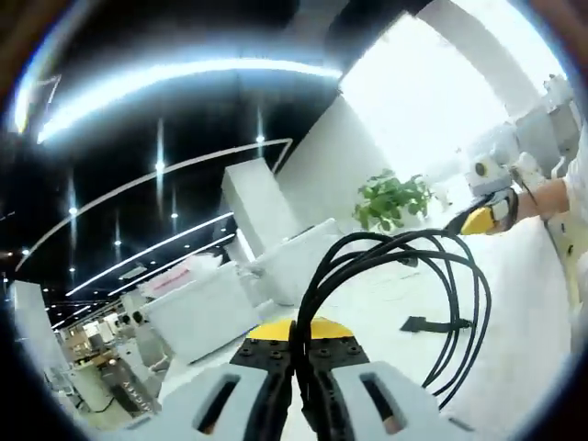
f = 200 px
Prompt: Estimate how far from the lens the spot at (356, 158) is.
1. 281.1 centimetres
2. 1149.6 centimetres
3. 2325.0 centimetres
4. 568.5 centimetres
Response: 1.

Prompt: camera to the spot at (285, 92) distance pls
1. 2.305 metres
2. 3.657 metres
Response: 1.

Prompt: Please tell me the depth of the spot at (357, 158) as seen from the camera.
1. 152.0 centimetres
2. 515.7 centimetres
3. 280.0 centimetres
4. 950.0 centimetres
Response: 3.

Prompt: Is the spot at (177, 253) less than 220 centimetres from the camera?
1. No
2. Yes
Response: 1.

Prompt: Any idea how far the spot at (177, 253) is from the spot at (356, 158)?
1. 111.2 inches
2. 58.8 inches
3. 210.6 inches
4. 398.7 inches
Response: 3.

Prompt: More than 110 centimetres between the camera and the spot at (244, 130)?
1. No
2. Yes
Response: 2.

